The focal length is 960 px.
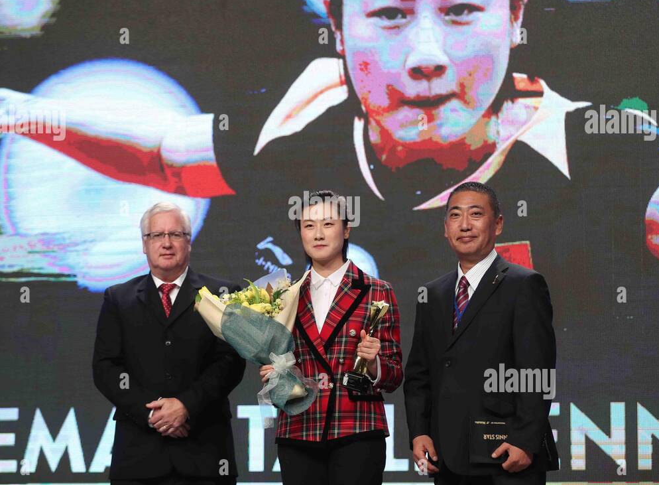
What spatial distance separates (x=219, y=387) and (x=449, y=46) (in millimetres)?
2294

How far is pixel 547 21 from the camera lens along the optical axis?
4617 mm

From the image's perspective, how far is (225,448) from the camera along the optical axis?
317 centimetres

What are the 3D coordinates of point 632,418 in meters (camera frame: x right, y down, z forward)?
(1.41, 0.82, 4.47)

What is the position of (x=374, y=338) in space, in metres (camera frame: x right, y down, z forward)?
(0.14, 0.29, 2.89)

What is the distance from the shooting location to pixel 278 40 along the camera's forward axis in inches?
188

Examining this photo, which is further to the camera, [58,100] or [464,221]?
[58,100]

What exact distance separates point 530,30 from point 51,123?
244 cm

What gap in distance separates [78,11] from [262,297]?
8.57 feet

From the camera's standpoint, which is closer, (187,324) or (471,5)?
(187,324)

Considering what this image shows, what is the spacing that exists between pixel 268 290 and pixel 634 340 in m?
2.23

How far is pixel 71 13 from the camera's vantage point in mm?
4896

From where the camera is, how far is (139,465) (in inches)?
122

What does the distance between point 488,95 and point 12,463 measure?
2958 millimetres

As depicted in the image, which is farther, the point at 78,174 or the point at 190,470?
the point at 78,174

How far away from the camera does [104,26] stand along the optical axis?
4882 mm

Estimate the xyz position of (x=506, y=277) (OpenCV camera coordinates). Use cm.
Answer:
(55, 11, 295)

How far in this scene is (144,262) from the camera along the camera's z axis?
4784 mm

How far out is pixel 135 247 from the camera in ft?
15.7

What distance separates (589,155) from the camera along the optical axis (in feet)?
15.0

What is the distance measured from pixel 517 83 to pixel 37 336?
2.69 metres
